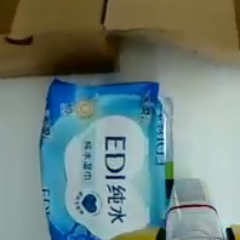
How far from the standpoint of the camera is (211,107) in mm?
248

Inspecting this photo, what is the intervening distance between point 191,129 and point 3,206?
0.23m

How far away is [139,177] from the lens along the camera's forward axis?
0.21m

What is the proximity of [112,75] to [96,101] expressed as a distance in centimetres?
5.7

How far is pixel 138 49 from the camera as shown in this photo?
272 millimetres

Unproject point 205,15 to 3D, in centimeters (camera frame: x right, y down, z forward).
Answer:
(8.4, -11.1, 24.0)

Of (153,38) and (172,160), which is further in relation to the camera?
(172,160)

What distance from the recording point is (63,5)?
298 mm

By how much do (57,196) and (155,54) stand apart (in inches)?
6.92

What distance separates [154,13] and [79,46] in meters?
0.07

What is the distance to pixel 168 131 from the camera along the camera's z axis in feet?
0.81

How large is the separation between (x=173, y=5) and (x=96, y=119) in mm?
127

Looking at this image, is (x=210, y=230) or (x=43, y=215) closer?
(x=210, y=230)

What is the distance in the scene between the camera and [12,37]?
0.20 meters

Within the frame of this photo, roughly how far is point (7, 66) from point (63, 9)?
10.5cm

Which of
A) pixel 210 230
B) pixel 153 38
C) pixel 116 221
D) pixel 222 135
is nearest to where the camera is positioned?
pixel 210 230

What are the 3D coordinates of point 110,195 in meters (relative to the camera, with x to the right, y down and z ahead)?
(-0.010, 0.063, 0.210)

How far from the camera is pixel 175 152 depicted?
24.5 cm

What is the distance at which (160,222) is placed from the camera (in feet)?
0.66

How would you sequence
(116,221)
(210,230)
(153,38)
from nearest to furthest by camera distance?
1. (210,230)
2. (153,38)
3. (116,221)

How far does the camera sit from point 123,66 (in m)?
0.27

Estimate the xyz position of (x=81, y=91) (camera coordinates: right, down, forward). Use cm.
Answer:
(-3.4, -2.4, 22.0)

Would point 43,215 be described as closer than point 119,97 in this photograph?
No
